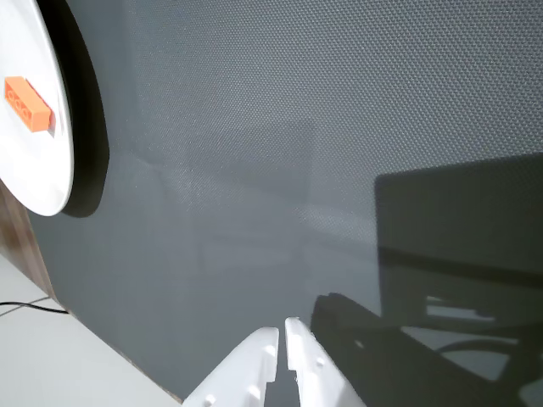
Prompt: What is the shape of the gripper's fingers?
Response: Tapered, narrowing towards the tips

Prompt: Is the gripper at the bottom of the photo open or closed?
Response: The gripper appears to be closed or very nearly closed.

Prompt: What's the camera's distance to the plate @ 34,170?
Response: 24.2 centimetres.

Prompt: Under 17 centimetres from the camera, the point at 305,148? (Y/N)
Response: Y.

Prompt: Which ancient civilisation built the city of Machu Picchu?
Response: Machu Picchu was built by the Inca civilisation.

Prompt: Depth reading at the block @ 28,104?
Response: 19.2 centimetres.

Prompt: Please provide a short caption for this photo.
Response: Orange block on a white plate

